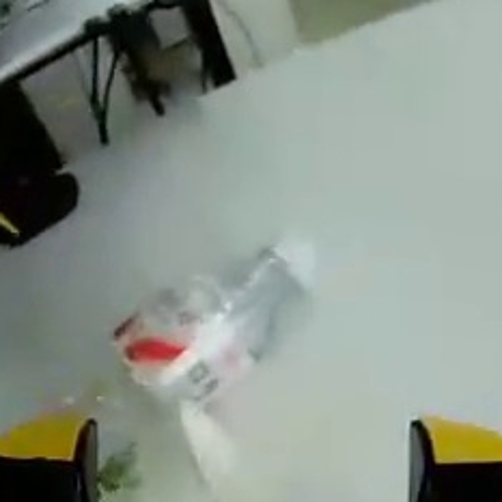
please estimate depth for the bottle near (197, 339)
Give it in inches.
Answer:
8.1 inches
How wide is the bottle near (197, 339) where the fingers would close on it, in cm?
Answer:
5.2 centimeters
